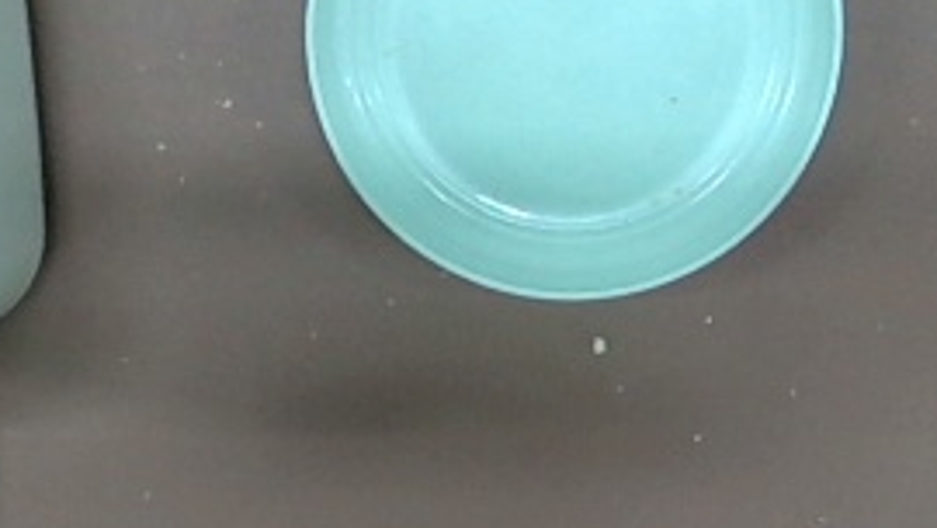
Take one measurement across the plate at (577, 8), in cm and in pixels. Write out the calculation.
Real size ~ 19.9 cm
Edge pixels: (307, 31), (841, 31)
Apparent size = 841 - 307 = 534 px
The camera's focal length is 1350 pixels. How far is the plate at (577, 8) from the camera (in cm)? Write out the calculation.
Depth = focal length * real size / apparent size = 1350 * 19.9 / 534 = 50.3 cm
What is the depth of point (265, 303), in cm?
55.1
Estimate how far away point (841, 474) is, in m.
0.57
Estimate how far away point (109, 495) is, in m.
0.57
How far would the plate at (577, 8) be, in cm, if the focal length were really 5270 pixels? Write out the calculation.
Depth = focal length * real size / apparent size = 5270 * 19.9 / 534 = 196.4 cm
